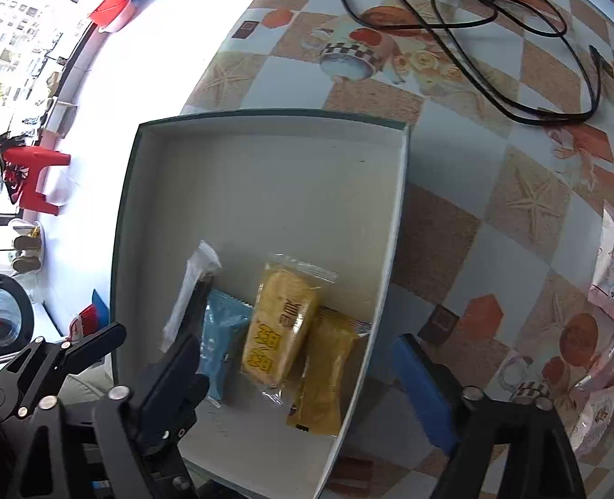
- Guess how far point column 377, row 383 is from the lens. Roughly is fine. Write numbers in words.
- Seven inches.
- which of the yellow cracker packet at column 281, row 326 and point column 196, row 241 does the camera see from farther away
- Point column 196, row 241.
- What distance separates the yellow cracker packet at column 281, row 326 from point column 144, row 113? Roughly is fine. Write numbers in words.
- Fifty-five inches.
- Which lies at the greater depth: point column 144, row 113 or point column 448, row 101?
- Point column 144, row 113.
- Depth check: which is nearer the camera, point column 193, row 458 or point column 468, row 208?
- Point column 468, row 208.
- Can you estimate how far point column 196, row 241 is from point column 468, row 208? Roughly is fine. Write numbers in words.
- Eight inches.
